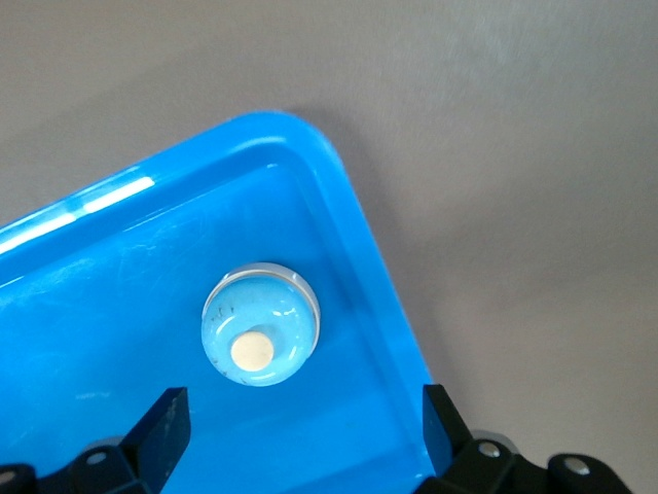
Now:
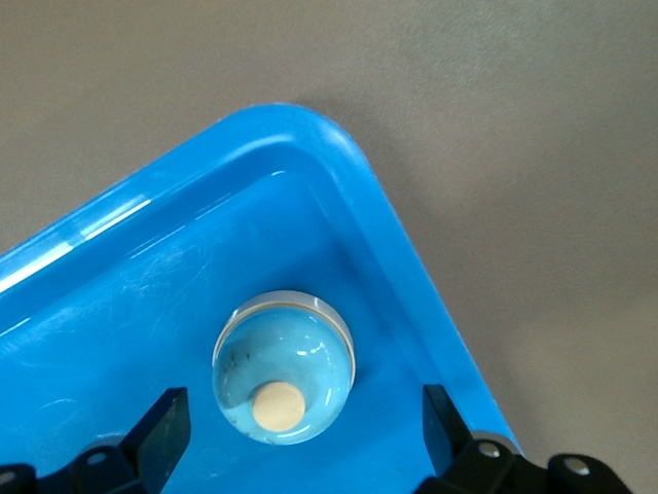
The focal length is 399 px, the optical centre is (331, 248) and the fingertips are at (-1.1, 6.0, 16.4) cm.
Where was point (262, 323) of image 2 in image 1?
[247, 286]
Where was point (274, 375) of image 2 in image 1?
[252, 327]
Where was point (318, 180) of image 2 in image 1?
[303, 176]
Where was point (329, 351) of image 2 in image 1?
[299, 315]
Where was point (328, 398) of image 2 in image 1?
[293, 351]
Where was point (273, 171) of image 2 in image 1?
[268, 164]
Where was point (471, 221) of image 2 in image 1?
[427, 222]
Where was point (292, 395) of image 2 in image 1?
[264, 343]
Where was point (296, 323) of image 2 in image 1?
[275, 289]
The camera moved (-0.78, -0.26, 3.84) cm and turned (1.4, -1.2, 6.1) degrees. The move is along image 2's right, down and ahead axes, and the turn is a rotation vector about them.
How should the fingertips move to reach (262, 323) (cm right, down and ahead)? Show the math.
Same point in image 1: (247, 286)
Lens distortion: small
Corrected for the turn = (247, 286) rotated by (-1.4, 1.2, -6.1) degrees = (260, 304)
Disparity in y = 304 - 323 = -19 px
Pixels from centre = 304 - 248 = 56 px
Depth = (focal length * move down - pixels from centre * move ahead) / disparity = (399 * (-0.26) - 56 * 3.84) / (-19) = (-103.74 - 215.04) / (-19) = -318.78 / (-19) = 16.8 cm
Right of the camera = (x - centre x) * depth / focal length = (262 - 331) * 16.8 / 399 = -2.9 cm
Down from the camera = (y - centre y) * depth / focal length = (323 - 248) * 16.8 / 399 = 3.2 cm
Offset = (right, down, depth) - fingertips = (-2.9, 3.2, 16.8) - (-1.1, 6.0, 16.4) = (-1.8, -2.8, 0.4) cm
Between the fingers? no
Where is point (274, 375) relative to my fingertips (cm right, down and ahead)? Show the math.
Same point in image 1: (252, 327)
Lens distortion: small
Corrected for the turn = (252, 327) rotated by (-1.4, 1.2, -6.1) degrees = (270, 344)
Disparity in y = 344 - 375 = -31 px
Pixels from centre = 344 - 248 = 96 px
Depth = (focal length * move down - pixels from centre * move ahead) / disparity = (399 * (-0.26) - 96 * 3.84) / (-31) = (-103.74 - 368.64) / (-31) = -472.38 / (-31) = 15.2 cm
Right of the camera = (x - centre x) * depth / focal length = (274 - 331) * 15.2 / 399 = -2.2 cm
Down from the camera = (y - centre y) * depth / focal length = (375 - 248) * 15.2 / 399 = 4.8 cm
Offset = (right, down, depth) - fingertips = (-2.2, 4.8, 15.2) - (-1.1, 6.0, 16.4) = (-1.1, -1.2, -1.2) cm
Between the fingers? maybe
